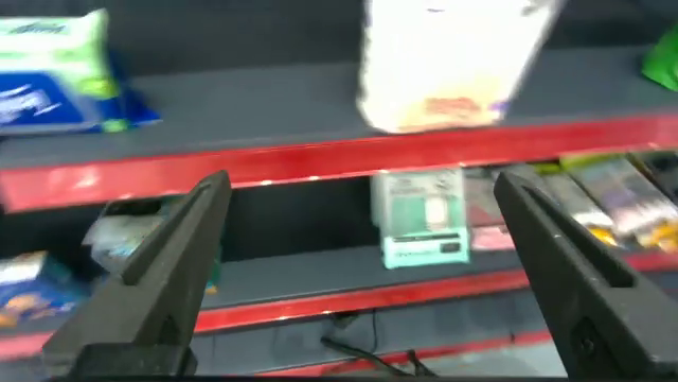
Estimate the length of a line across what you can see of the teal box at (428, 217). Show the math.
Physical size ≈ 18.5 cm
Opposite edges: (374, 221), (466, 215)
Size in the image = √((466 − 374)² + (221 − 215)²) = 92 px
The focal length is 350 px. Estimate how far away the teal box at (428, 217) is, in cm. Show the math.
Depth = focal length × physical size / size in the image = 350 × 18.5 / 92 = 70.4 cm
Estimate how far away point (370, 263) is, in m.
0.685
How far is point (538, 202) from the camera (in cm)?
11.0
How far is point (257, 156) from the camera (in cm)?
33.3
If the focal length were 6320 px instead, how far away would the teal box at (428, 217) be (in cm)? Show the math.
Depth = focal length × physical size / size in the image = 6320 × 18.5 / 92 = 1270.9 cm
